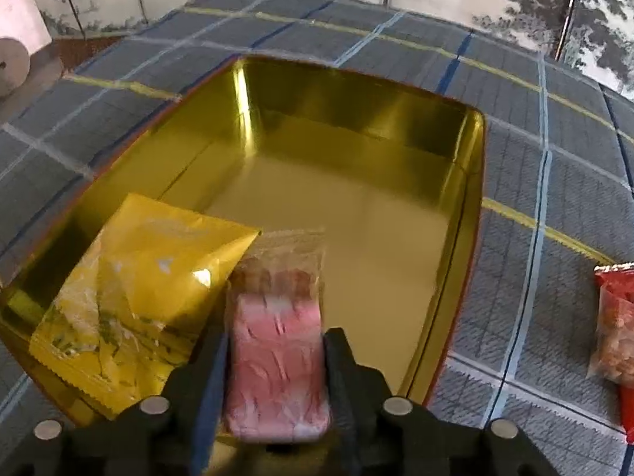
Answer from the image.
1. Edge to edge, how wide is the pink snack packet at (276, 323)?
Around 2.8cm across.
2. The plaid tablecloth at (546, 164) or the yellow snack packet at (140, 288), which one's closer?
The yellow snack packet sits closer.
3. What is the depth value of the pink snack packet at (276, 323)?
Around 11.2cm.
